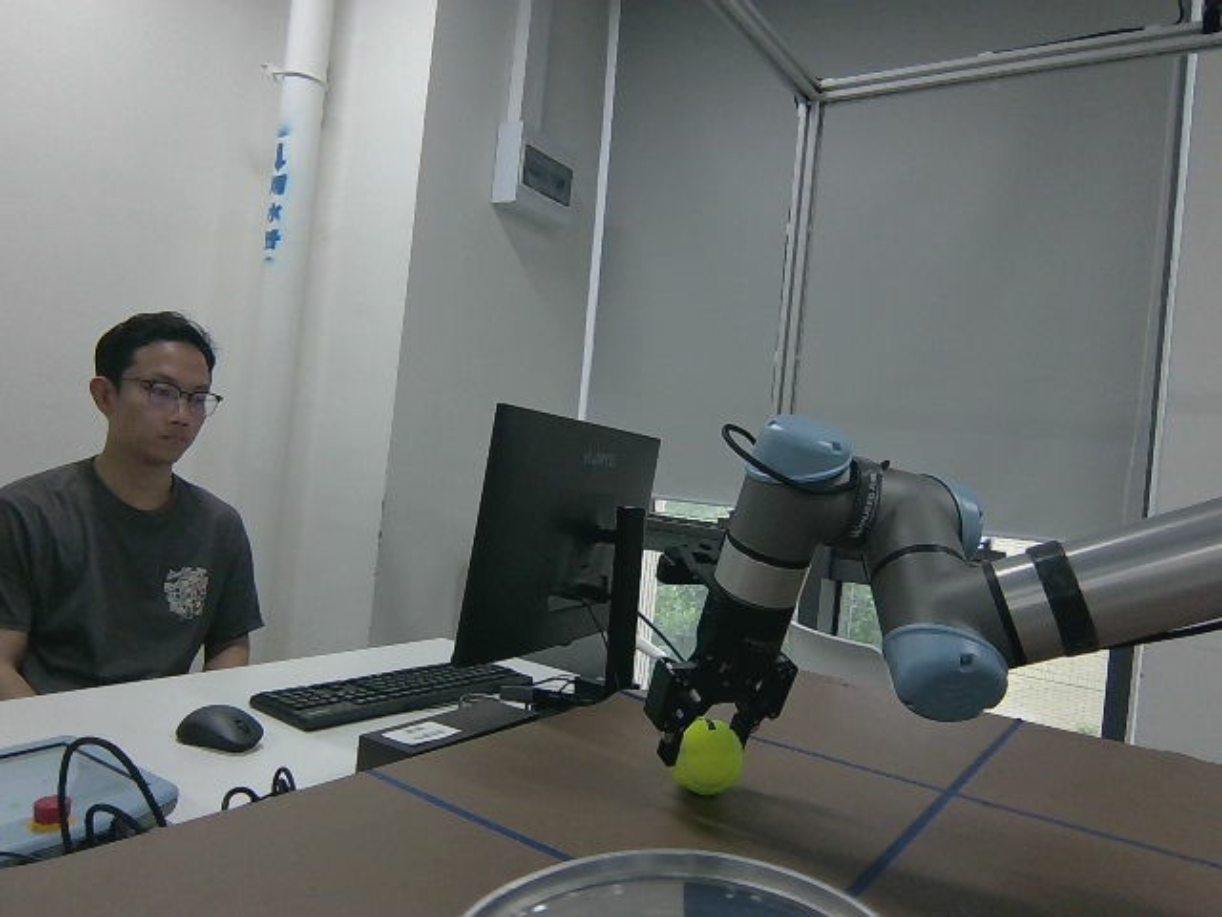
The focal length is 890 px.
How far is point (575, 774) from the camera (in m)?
0.816
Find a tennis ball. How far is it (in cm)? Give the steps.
Pixel: (707, 768)
Opposite edges: (699, 794), (722, 721)
Apparent span = √((722 - 699)² + (794 - 721)²) = 77 px
Actual span ≈ 6.5 cm
Depth = focal length × actual span / apparent span = 890 × 6.5 / 77 = 75.1 cm
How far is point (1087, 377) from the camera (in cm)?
232.8
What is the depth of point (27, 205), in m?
2.133
